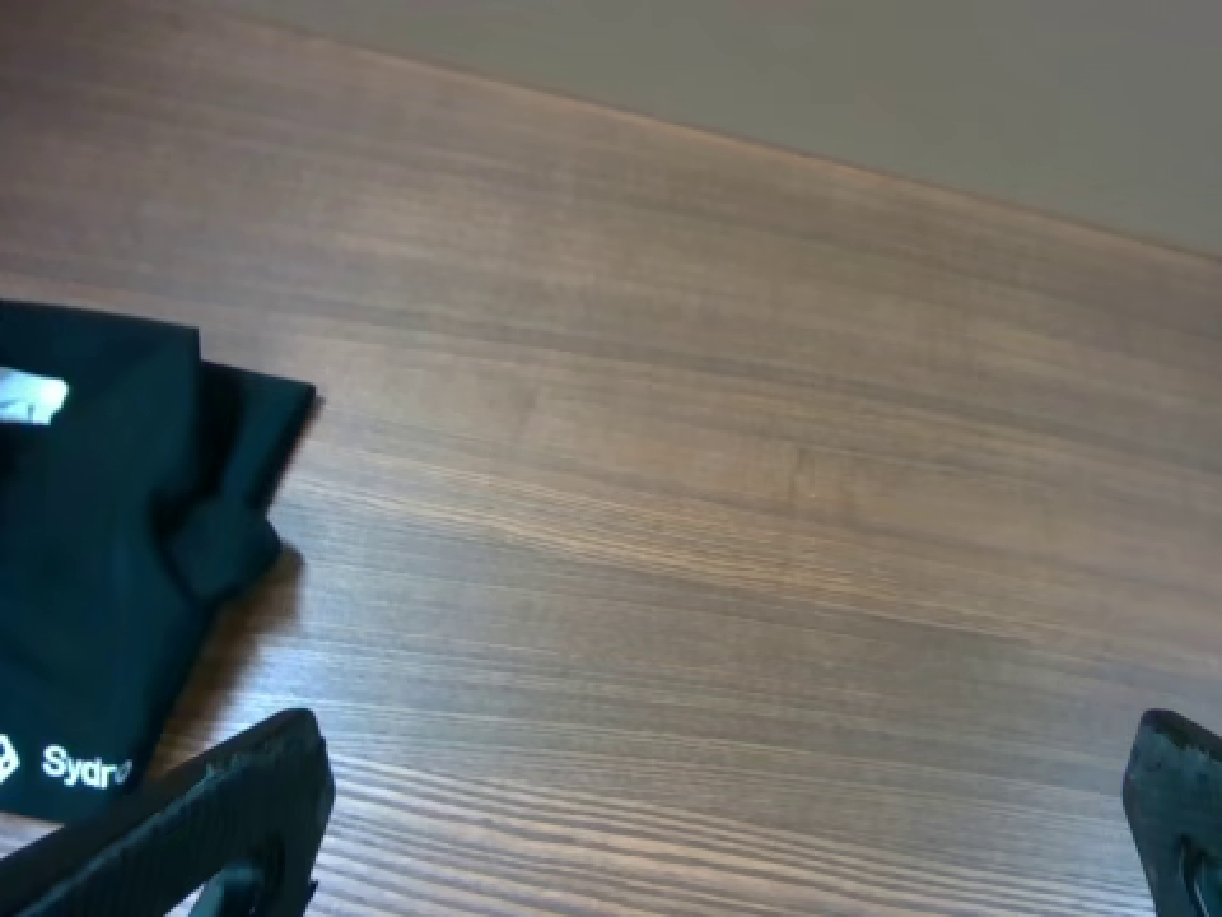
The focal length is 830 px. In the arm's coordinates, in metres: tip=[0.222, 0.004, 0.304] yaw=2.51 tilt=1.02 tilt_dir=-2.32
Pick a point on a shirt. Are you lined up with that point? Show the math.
Shirt: at (59, 574)
Going straight down, the gripper lands at: (589, 913)
Offset right in the image: about -0.236 m
Offset up in the image: about 0.118 m
Image right, in the arm's axes = (cos(yaw), sin(yaw)) = (cos(2.51), sin(2.51)) = (-0.807, 0.590)
Image up, in the arm's axes = (-sin(yaw), cos(yaw)) = (-0.590, -0.807)
Move = offset right * image right + offset up * image up = -0.236 * (-0.807, 0.590) + 0.118 * (-0.590, -0.807) = (0.121, -0.234) m
Goal = tip + move = (0.222, 0.004) + (0.121, -0.234) = (0.343, -0.230) m
Length of the move = sqrt(0.121^2 + (-0.234)^2) = 0.263 m
Lined up (within 0.02 m)? 0.263 >= 0.02, so no
